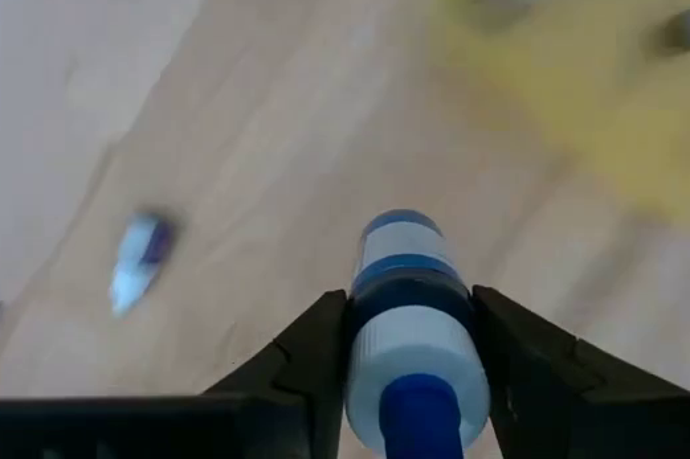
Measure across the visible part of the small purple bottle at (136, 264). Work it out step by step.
Real span ≈ 1.9 cm
Edges: (118, 255), (156, 274)
Span in pixels = sqrt((156 - 118)^2 + (274 - 255)^2) = 42 px
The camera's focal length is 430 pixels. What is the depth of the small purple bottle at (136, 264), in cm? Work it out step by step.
Depth = focal length * real span / span in pixels = 430 * 1.9 / 42 = 19.5 cm
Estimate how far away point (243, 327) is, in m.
0.231
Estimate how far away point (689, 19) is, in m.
0.205
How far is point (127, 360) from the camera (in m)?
0.232
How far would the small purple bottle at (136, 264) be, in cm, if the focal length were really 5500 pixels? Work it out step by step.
Depth = focal length * real span / span in pixels = 5500 * 1.9 / 42 = 248.8 cm
